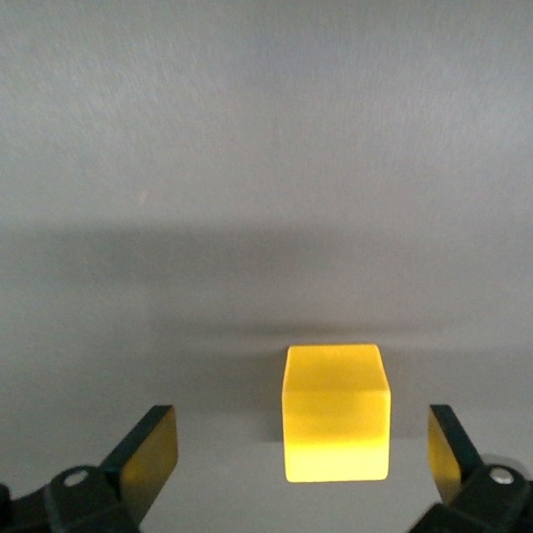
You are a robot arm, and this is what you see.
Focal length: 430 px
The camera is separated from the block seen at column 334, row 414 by 19.2 centimeters.
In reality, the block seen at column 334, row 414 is 4.8 centimeters wide.
